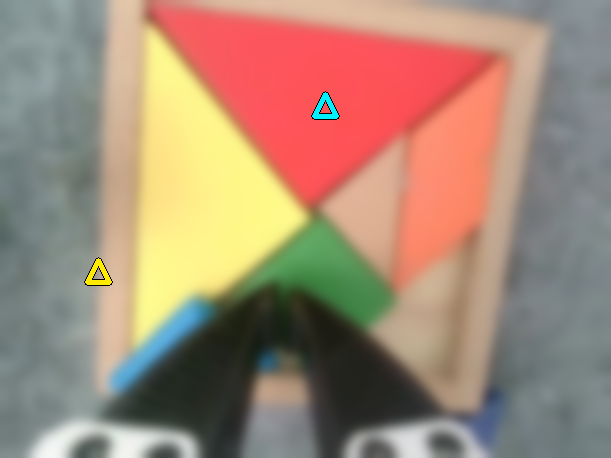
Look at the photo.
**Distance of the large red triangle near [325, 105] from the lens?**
12.6 cm

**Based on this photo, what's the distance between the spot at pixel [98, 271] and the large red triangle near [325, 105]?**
8.7 cm

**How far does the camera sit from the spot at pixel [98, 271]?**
13.5 cm

